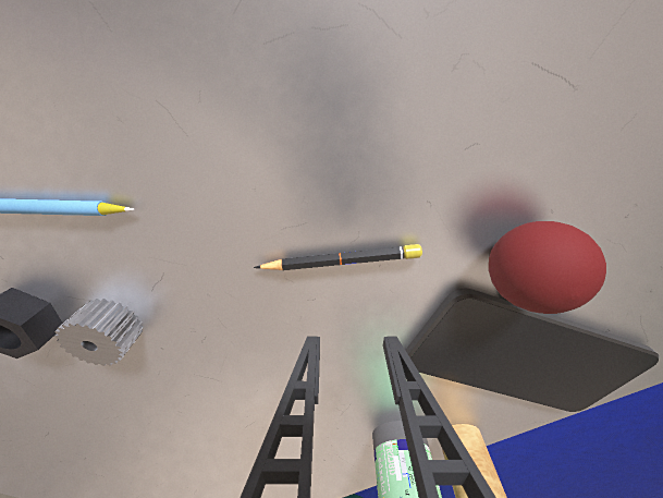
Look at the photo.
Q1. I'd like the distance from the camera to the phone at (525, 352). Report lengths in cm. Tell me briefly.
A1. The phone at (525, 352) lies at roughly 18.1 centimeters from the camera.

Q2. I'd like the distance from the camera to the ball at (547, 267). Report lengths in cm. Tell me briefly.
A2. The ball at (547, 267) lies at roughly 11.2 centimeters from the camera.

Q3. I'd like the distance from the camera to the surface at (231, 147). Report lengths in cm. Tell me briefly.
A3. The surface at (231, 147) lies at roughly 12.5 centimeters from the camera.

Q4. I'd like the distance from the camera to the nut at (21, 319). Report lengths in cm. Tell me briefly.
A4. The nut at (21, 319) lies at roughly 16.2 centimeters from the camera.

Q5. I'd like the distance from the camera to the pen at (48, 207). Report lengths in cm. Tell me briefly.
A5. The pen at (48, 207) lies at roughly 13.4 centimeters from the camera.

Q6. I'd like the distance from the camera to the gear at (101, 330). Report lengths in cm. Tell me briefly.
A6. The gear at (101, 330) lies at roughly 16.0 centimeters from the camera.

